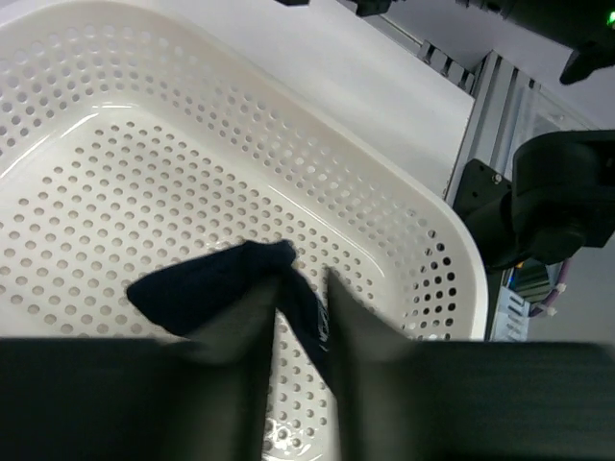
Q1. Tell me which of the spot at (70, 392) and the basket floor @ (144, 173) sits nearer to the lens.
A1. The spot at (70, 392).

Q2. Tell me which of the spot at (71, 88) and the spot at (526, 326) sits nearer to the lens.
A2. The spot at (71, 88).

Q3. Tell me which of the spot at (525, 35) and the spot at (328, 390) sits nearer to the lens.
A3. The spot at (328, 390).

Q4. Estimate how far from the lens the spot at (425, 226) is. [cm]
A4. I'd estimate 29.3 cm.

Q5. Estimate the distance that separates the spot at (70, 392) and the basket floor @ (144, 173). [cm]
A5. It's about 28.9 cm.

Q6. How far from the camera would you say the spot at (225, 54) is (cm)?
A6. 25.6 cm.

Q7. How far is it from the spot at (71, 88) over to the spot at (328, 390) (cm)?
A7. About 29.1 cm apart.

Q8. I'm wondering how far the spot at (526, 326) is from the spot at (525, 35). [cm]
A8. About 39.0 cm apart.

